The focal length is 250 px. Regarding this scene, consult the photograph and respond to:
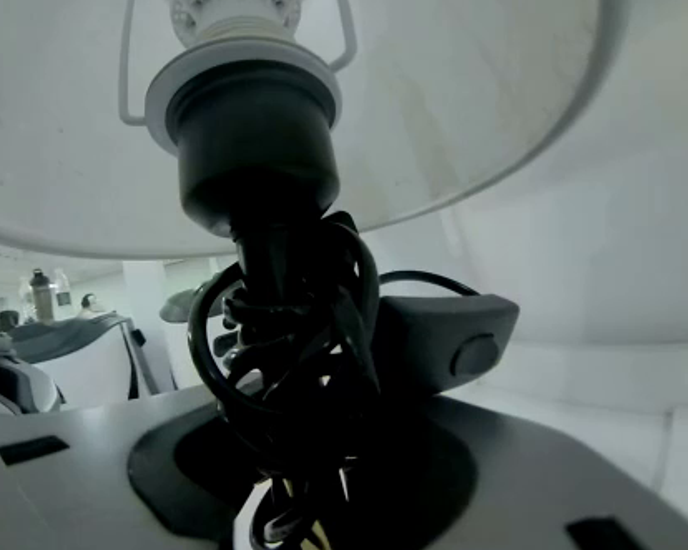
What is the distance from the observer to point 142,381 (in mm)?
857

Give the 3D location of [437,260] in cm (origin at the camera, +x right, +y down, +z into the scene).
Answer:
(13.8, -2.0, 36.4)

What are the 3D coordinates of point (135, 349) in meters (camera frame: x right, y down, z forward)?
(-0.919, 0.372, 0.903)

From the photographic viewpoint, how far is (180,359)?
766 millimetres

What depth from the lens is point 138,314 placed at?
114.6 cm

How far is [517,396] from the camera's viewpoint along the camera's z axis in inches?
12.48

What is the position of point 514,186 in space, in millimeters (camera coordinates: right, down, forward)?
(219, -104, 280)

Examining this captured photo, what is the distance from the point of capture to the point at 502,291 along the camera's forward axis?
0.34 metres

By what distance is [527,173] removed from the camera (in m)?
0.26

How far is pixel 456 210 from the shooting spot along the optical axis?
36.7 cm

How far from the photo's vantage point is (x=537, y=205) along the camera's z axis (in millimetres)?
263

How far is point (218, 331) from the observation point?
80.1 centimetres
